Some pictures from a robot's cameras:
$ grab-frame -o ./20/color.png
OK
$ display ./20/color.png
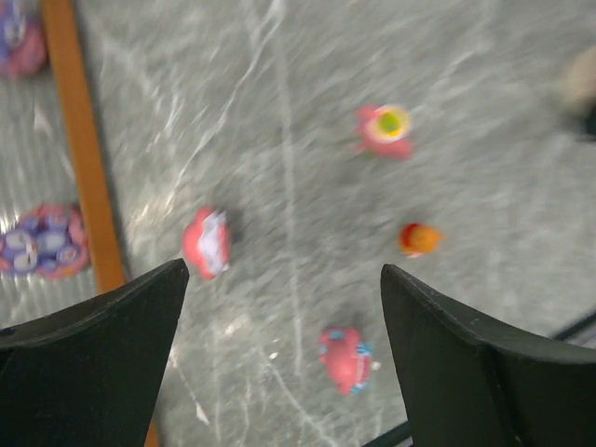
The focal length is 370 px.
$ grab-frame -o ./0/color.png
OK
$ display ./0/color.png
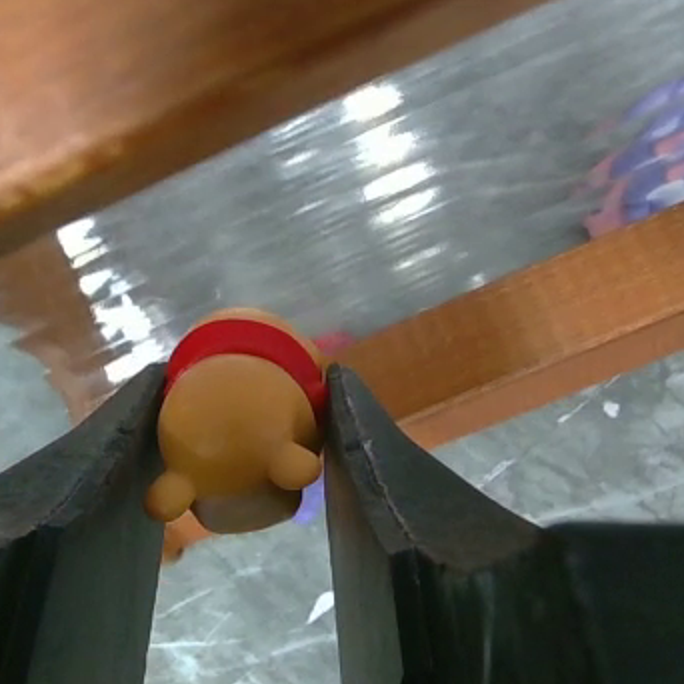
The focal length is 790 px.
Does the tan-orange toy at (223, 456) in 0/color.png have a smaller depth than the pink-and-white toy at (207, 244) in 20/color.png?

yes

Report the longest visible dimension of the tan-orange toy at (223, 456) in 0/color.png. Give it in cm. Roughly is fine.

4

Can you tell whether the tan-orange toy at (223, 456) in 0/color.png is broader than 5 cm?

no

